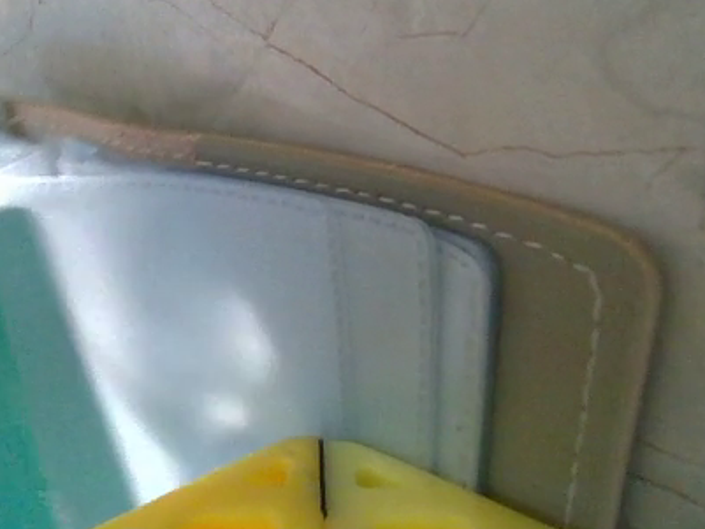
Between point (x=538, y=507) and point (x=104, y=7), the one that lies farther from the camera is point (x=104, y=7).
Point (x=127, y=78) is at a depth of 0.109 metres.
Point (x=505, y=526) is at a depth of 0.071 metres.
Point (x=104, y=7) and point (x=538, y=507) are 0.095 metres apart.
The range from the camera to point (x=225, y=48) is 0.090 metres.
Looking through the camera, point (x=250, y=58) is about 0.087 metres away.
